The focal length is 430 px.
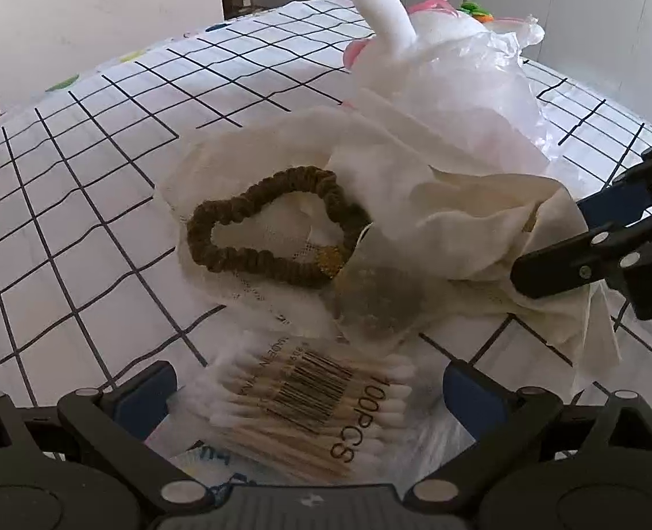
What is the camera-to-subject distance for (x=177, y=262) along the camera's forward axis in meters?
0.20

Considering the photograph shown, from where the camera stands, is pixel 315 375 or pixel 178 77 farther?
pixel 178 77

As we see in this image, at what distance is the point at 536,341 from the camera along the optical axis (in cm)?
17.3

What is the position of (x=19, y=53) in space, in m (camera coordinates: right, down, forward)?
(-0.732, -0.511, 0.746)

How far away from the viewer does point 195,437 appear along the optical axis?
14.5cm

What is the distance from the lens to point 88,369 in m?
0.16

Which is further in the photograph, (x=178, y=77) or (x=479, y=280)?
(x=178, y=77)

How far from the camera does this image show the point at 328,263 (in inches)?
7.34

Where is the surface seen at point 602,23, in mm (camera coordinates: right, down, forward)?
(1161, -991, 1300)

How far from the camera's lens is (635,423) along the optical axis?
0.07 metres

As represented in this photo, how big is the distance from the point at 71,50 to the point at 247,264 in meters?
1.05

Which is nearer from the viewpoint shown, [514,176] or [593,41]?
[514,176]

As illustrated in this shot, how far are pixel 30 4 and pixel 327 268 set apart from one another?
41.51 inches

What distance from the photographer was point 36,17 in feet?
2.38

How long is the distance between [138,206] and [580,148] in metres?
0.31

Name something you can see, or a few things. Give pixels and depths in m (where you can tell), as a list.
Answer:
- brown scrunchie (258, 230): 0.195 m
- white checked tablecloth (28, 202): 0.238 m
- clear plastic bag (442, 69)
- cream cloth (436, 202): 0.184 m
- mesh sachet (375, 296)

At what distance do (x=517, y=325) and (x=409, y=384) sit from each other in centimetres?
6.9

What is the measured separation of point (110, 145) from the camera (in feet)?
0.90
